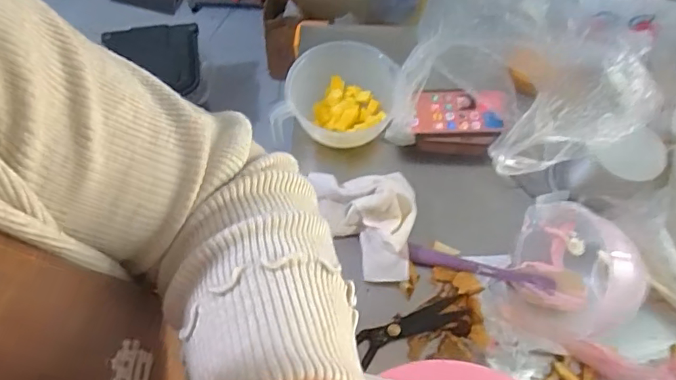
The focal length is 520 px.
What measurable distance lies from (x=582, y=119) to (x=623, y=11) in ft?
0.970

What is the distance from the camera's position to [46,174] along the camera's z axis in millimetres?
238

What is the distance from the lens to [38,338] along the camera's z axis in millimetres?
238

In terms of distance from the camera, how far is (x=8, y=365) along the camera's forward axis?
8.98 inches

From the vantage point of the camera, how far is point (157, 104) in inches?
11.34

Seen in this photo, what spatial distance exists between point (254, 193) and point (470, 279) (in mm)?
447

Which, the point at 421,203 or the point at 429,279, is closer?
the point at 429,279

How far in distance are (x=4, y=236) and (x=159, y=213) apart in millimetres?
73

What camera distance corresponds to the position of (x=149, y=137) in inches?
10.74

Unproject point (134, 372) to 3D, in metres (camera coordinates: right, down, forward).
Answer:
(-0.108, 0.096, 0.282)

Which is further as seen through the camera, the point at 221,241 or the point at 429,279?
the point at 429,279

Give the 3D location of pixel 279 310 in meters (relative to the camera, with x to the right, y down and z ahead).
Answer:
(-0.025, 0.052, 0.230)

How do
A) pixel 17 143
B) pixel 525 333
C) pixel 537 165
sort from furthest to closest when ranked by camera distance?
pixel 525 333
pixel 537 165
pixel 17 143

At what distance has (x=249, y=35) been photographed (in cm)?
186.8

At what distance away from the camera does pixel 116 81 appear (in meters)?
0.277

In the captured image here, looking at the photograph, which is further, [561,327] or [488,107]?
[488,107]

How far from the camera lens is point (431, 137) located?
2.435 feet

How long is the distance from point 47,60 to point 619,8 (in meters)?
0.795

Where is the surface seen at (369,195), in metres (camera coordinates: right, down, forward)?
(0.039, 0.005, 0.647)

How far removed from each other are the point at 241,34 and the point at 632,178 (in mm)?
1544

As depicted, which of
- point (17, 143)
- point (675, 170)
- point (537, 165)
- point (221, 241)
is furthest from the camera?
point (675, 170)

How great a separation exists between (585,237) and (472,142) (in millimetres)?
198

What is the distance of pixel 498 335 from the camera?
627 millimetres
